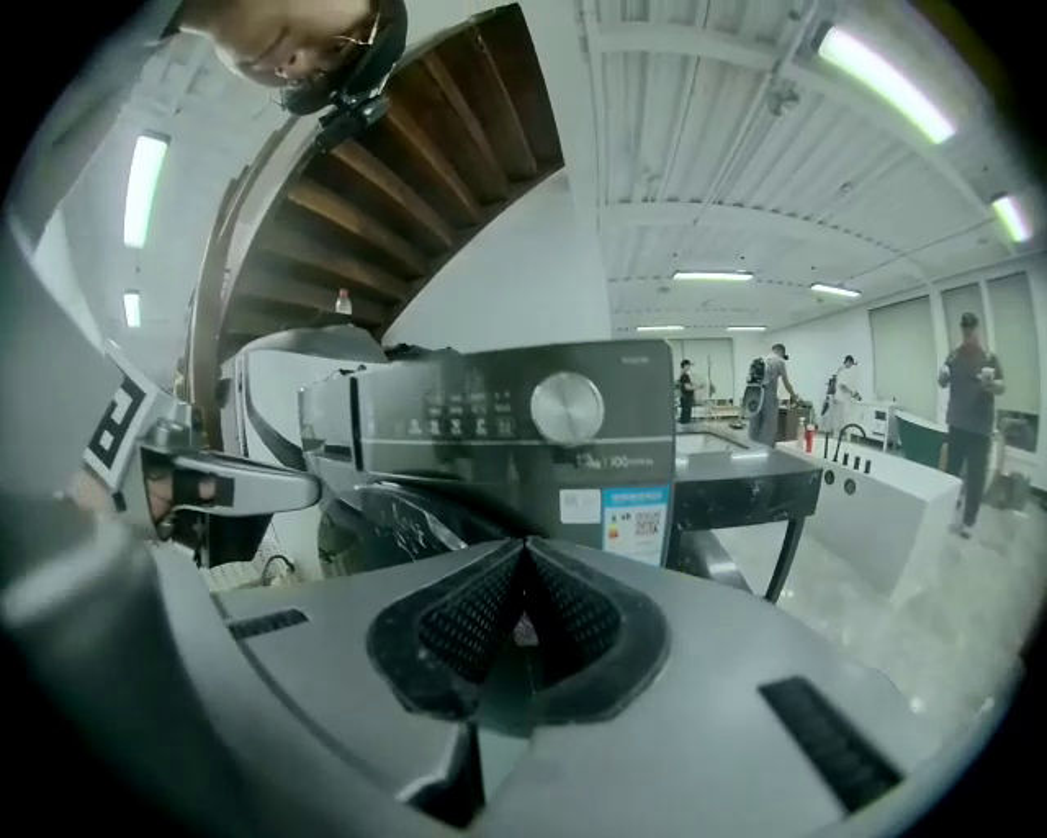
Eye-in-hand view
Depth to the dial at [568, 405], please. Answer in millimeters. 218 mm
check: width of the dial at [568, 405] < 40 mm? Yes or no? no
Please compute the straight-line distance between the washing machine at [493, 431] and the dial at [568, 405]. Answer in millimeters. 82 mm
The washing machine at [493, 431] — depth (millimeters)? 250 mm
